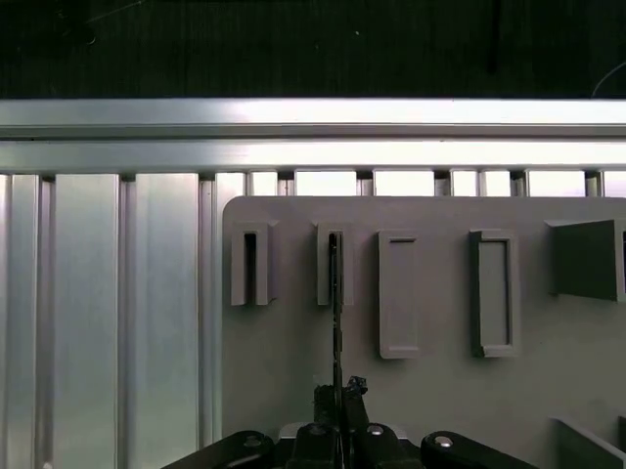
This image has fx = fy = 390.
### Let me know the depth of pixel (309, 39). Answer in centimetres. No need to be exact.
102 cm, roughly.

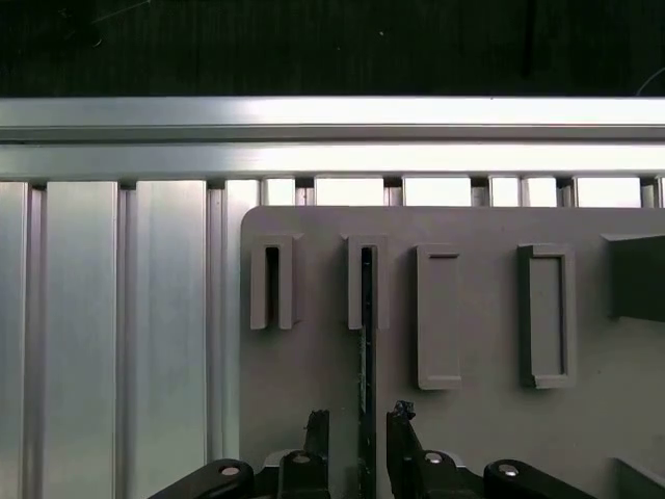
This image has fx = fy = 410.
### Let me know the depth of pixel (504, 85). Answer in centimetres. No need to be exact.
102 cm, roughly.

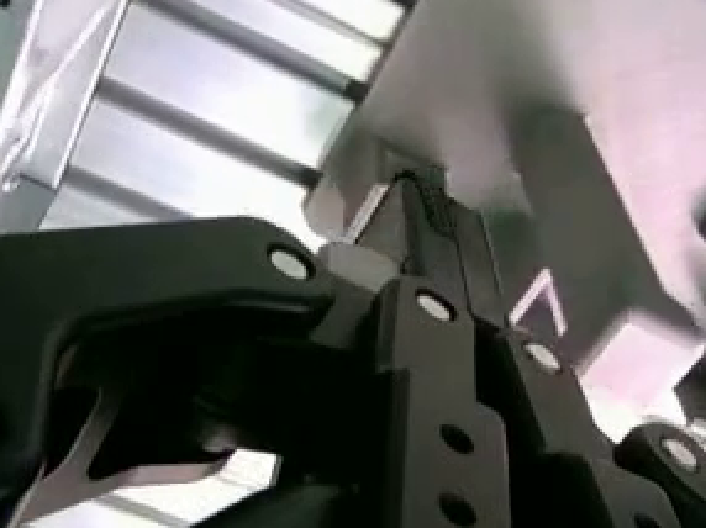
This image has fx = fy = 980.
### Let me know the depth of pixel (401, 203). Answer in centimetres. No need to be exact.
16 cm, roughly.

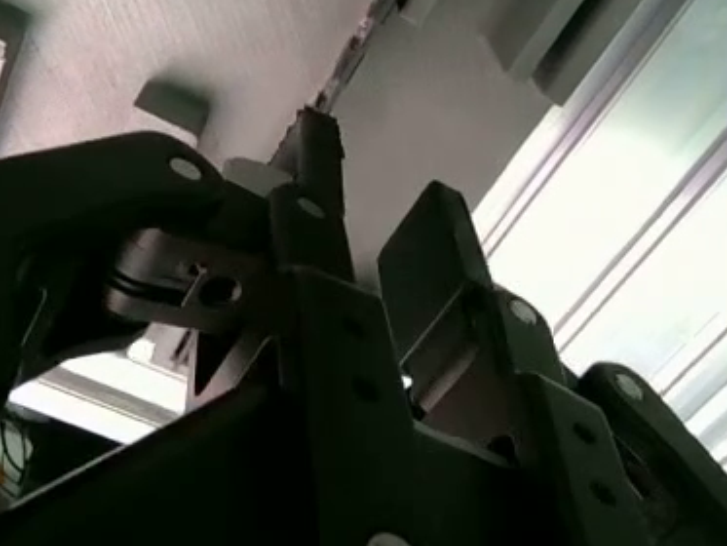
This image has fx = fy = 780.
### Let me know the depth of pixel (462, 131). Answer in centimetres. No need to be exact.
19 cm, roughly.

